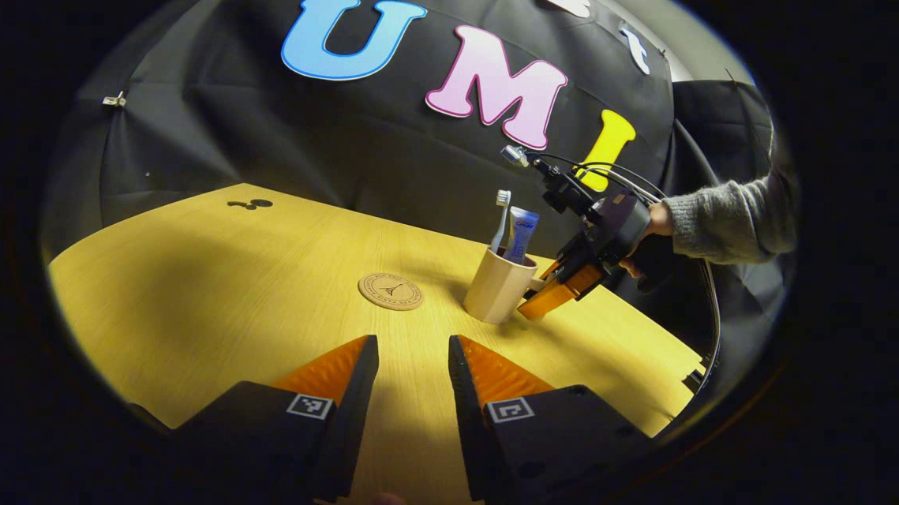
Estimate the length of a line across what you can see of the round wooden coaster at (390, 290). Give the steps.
Real size ≈ 9.2 cm
Edges: (358, 282), (422, 300)
Size in pixels = √((422 - 358)² + (300 - 282)²) = 66 px
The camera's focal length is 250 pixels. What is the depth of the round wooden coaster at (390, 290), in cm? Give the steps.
Depth = focal length × real size / size in pixels = 250 × 9.2 / 66 = 34.8 cm
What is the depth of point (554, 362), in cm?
25.7
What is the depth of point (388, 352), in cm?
22.2
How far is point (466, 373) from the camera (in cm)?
10.0
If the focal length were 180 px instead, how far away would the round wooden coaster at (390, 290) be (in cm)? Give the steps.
Depth = focal length × real size / size in pixels = 180 × 9.2 / 66 = 25.1 cm
